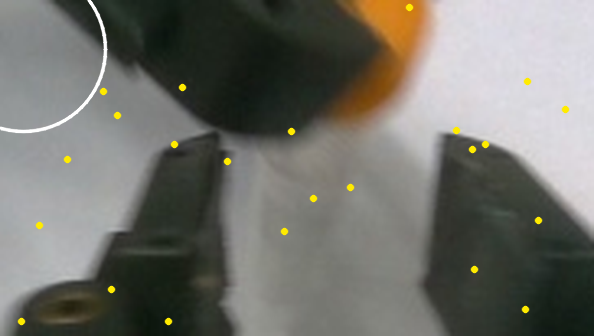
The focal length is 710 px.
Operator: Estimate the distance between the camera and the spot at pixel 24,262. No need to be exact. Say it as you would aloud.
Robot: twenty-two centimetres
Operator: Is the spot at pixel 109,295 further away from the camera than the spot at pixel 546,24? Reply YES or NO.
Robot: NO
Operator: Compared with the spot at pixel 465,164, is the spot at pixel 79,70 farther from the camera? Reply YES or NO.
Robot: YES
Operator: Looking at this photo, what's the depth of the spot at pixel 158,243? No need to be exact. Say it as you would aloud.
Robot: eight centimetres
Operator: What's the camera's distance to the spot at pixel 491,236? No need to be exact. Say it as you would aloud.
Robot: nine centimetres
